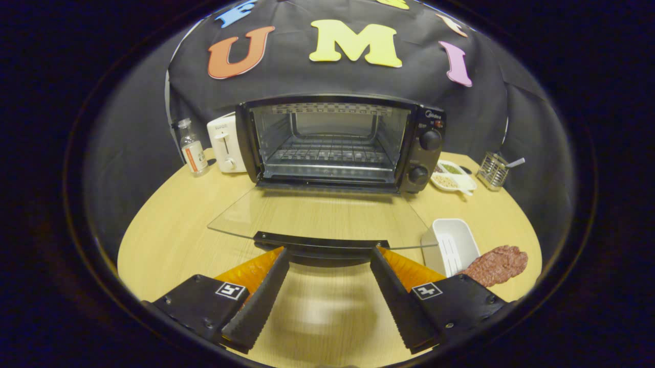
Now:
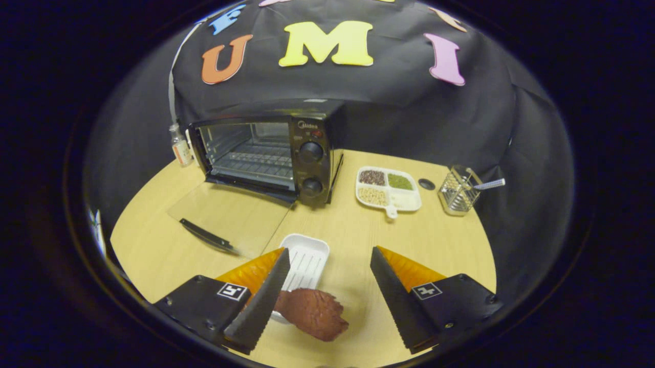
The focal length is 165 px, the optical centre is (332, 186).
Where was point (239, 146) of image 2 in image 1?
[284, 144]
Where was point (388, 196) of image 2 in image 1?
[453, 180]
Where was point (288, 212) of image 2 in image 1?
[390, 205]
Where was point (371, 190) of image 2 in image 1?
[439, 177]
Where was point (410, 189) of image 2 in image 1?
[461, 174]
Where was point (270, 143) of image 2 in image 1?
[319, 139]
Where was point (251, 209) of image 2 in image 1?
[348, 211]
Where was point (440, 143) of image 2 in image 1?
[456, 136]
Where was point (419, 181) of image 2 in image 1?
[460, 167]
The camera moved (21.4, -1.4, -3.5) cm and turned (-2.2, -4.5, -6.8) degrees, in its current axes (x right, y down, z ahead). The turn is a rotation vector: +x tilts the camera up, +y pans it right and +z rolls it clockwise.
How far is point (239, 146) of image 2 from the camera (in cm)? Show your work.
In image 1: (284, 144)
Lens distortion: too large to triangulate
Depth by eye ~ 44.3 cm
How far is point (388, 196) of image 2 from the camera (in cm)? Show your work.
In image 1: (453, 180)
Lens distortion: too large to triangulate
Depth by eye ~ 34.3 cm
